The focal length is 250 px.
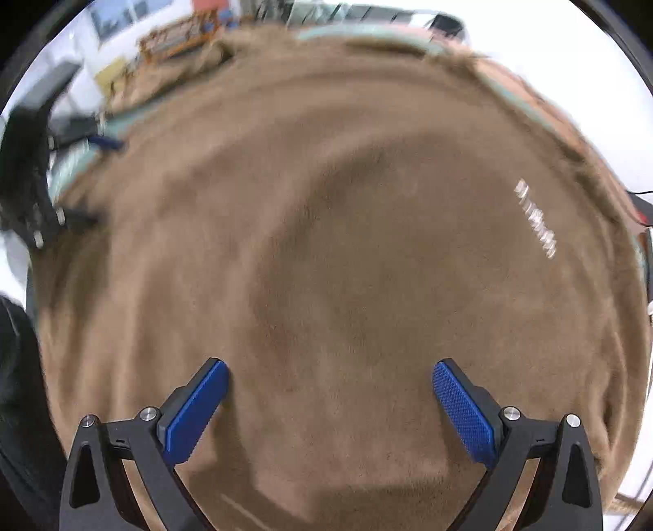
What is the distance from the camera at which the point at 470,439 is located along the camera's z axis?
0.235ft

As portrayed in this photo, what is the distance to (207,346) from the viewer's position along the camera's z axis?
0.137m

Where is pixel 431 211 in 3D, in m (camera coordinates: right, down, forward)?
(0.069, -0.052, 0.159)

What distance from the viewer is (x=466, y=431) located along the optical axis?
7.7 cm

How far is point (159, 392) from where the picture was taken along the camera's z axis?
0.415ft

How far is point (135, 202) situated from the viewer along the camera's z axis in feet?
0.560

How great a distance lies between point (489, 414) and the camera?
0.068 metres

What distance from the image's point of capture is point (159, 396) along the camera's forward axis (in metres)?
0.126

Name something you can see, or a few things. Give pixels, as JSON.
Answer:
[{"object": "brown fleece", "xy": [346, 253]}]

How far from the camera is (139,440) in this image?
5.0cm
